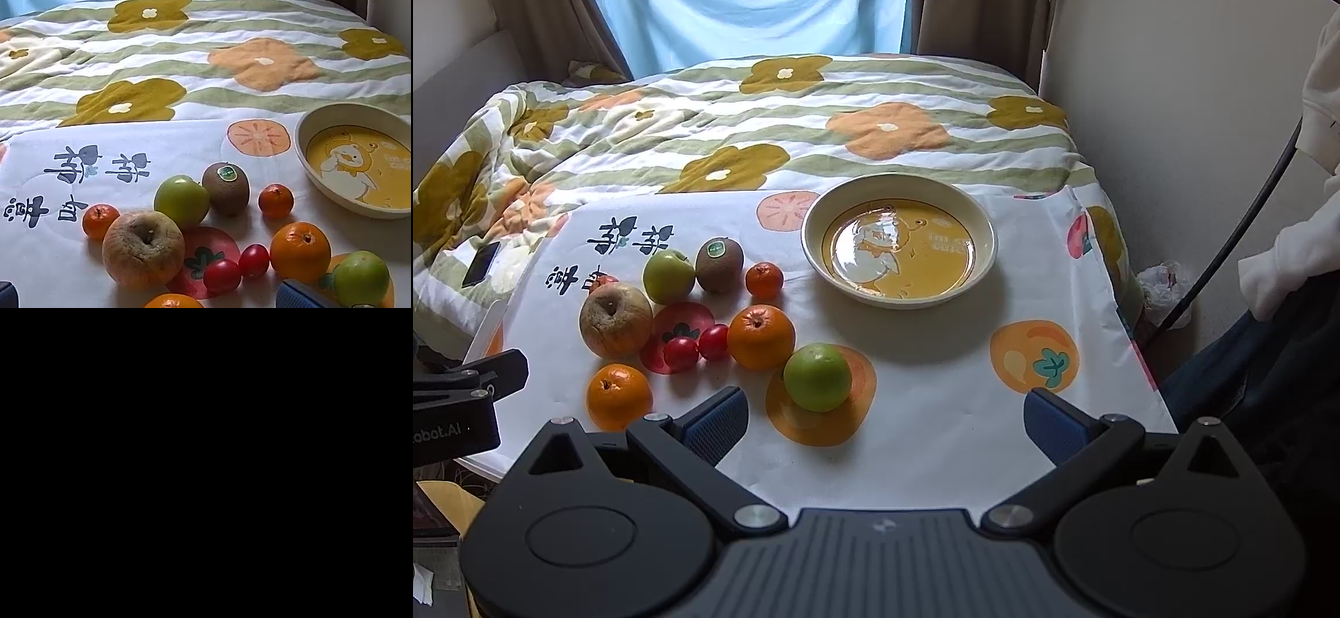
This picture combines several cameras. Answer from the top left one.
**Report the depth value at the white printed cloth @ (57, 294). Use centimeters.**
36.5 centimeters

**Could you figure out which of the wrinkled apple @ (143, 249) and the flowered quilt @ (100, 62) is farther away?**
The flowered quilt

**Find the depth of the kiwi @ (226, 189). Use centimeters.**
39.8 centimeters

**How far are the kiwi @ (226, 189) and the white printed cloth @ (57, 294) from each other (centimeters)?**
19.4 centimeters

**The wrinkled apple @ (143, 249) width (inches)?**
2.7 inches

